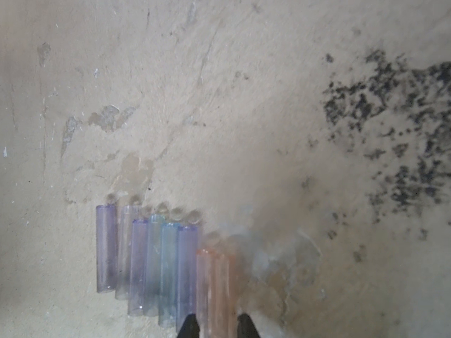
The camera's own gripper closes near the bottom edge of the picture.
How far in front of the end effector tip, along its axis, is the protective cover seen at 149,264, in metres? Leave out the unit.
0.036

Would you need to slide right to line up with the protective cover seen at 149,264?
No.

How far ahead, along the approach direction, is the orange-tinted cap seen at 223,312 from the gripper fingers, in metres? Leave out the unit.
0.012

